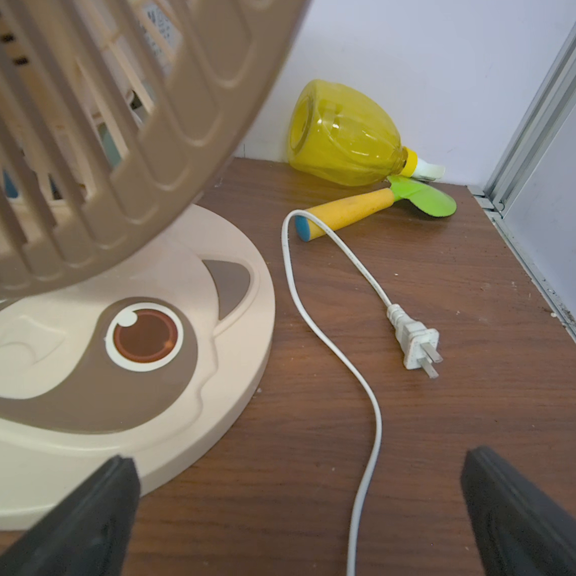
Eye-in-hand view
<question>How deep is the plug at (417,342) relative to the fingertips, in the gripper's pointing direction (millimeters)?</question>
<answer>I'd say 115 millimeters.</answer>
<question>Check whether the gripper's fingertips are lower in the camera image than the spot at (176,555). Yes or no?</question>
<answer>No.</answer>
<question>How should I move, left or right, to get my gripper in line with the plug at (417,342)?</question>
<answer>Right, as far as I can tell.</answer>
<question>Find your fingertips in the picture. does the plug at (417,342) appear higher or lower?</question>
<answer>The plug at (417,342) is higher in the picture.</answer>
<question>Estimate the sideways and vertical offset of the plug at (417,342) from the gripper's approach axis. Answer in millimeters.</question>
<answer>It's 84 millimeters to the right and 43 millimeters down in the gripper's frame.</answer>
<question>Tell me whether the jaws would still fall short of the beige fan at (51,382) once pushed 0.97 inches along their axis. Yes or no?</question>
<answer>Yes</answer>
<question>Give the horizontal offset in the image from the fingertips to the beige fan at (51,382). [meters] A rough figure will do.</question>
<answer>Just about 0.11 meters to the left.</answer>
